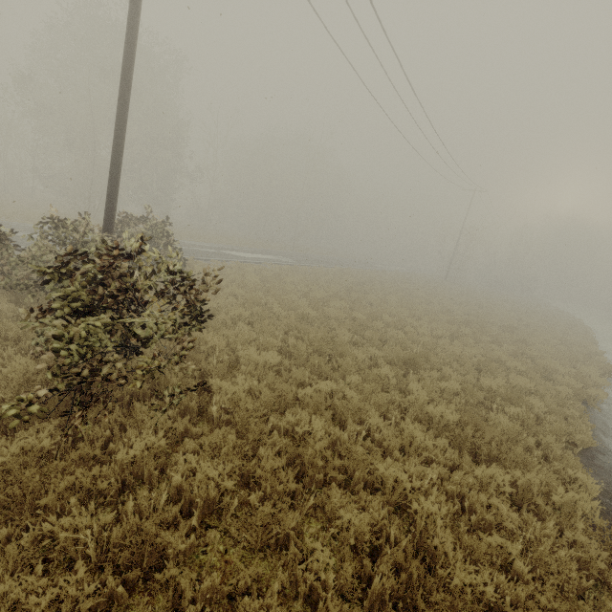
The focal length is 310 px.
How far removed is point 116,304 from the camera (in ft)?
16.0

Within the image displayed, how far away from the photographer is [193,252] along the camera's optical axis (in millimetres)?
20188

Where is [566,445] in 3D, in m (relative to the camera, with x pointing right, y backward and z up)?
(6.28, -7.38, -3.35)

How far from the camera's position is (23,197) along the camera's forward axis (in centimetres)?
2892

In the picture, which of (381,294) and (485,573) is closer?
(485,573)

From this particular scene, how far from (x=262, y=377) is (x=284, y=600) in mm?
4158

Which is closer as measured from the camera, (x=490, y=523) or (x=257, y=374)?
(x=490, y=523)

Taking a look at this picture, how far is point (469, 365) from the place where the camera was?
979 centimetres

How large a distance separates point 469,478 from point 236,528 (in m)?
3.86

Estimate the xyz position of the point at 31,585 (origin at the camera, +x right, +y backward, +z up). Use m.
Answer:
(-2.31, -2.57, -2.35)

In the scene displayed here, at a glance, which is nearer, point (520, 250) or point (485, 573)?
point (485, 573)

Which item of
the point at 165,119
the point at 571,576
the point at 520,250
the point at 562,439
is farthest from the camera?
the point at 520,250

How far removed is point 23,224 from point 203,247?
33.2 feet

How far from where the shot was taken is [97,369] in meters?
4.04

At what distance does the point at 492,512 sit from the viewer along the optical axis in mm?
4359

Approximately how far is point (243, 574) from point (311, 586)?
2.51 ft

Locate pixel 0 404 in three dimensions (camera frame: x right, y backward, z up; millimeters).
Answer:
(-4434, -4441, -1437)

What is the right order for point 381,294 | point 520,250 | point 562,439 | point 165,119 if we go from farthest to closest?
point 520,250 > point 165,119 > point 381,294 > point 562,439

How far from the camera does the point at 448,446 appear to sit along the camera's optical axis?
5785 millimetres

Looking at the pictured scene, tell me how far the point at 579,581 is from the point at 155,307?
9.79 m

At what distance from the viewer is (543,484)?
500 centimetres

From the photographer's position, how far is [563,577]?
370cm
